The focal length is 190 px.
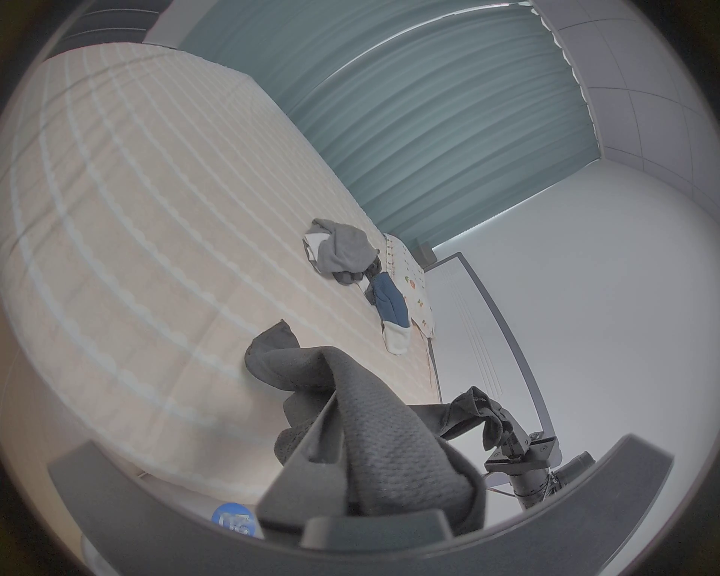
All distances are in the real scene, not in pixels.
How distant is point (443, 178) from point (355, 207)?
84.5 centimetres

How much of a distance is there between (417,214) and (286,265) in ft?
4.928

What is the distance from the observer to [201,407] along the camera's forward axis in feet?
0.563

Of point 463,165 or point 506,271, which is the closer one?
point 506,271

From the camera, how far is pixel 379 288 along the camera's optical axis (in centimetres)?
70.6

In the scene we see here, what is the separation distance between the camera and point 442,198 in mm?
1505

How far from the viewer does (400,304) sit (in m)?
0.686

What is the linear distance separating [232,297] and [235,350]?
8.4cm

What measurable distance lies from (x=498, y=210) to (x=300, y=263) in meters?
1.878

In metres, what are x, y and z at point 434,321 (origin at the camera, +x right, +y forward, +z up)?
(0.451, 1.116, -0.204)

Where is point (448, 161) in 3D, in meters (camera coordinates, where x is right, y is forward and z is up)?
(0.715, 1.297, 1.007)

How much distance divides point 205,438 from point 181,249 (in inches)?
10.38

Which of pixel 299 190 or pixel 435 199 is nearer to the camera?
pixel 299 190

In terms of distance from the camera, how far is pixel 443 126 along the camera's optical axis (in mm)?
1133

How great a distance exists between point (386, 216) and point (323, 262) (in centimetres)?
133.7

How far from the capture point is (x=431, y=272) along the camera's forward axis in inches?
59.46

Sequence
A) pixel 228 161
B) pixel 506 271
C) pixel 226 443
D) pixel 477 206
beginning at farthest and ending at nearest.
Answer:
pixel 477 206
pixel 506 271
pixel 228 161
pixel 226 443

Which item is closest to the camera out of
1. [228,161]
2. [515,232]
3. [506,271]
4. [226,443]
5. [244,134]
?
[226,443]

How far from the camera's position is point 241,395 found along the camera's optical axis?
0.727ft

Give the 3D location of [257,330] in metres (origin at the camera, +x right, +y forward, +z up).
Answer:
(-0.166, 0.293, -0.071)

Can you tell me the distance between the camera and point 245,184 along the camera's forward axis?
40.5cm

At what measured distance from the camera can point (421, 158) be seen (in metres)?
1.315
